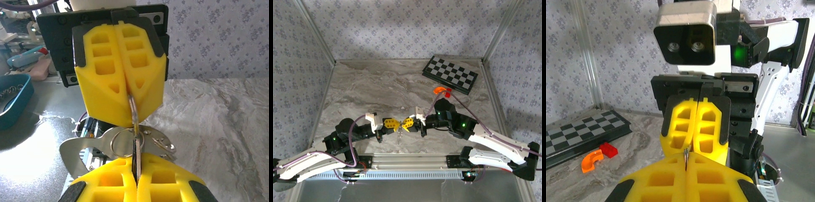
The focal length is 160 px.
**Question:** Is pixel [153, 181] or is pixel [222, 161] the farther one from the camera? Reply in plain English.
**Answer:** I think pixel [222, 161].

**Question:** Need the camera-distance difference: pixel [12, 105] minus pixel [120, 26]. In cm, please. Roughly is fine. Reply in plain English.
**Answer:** About 39cm further away.

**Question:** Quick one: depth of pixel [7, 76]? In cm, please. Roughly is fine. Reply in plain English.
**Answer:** That's 63cm.

